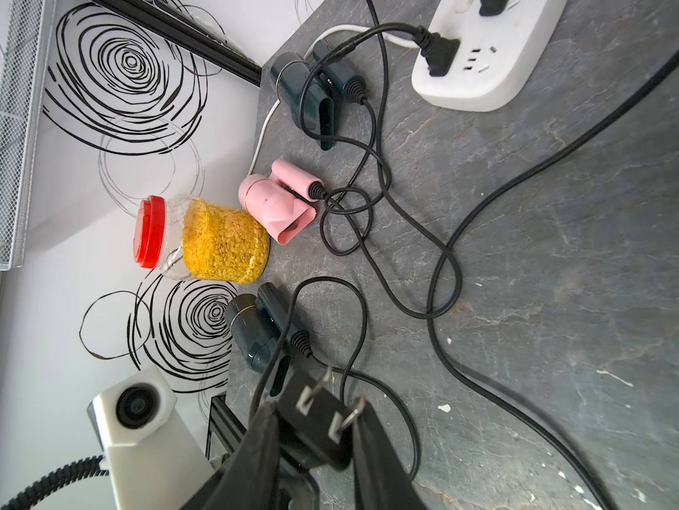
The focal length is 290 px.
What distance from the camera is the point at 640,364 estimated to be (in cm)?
18.0

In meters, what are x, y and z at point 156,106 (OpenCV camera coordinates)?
(-0.382, -0.286, 0.557)

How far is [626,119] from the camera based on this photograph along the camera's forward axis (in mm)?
196

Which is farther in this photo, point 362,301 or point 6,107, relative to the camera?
point 6,107

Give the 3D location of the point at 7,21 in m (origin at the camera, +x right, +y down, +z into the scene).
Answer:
(-0.515, -0.337, 0.393)

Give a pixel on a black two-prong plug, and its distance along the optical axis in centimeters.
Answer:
(313, 419), 8.9 centimeters

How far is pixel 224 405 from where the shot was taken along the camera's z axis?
60.9 cm

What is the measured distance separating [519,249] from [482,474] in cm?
16.4

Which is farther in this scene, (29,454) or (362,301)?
(29,454)

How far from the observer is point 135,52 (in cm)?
52.9

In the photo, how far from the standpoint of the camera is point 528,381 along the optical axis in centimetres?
21.8

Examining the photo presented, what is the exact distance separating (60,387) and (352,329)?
54.4 cm

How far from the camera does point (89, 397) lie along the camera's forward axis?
49.4 centimetres

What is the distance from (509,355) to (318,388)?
0.191 meters

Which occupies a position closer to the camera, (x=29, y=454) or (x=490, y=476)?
(x=490, y=476)

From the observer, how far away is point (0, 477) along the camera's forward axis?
41.7cm

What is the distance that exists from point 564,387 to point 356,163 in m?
0.287

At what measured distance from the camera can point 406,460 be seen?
0.278 meters
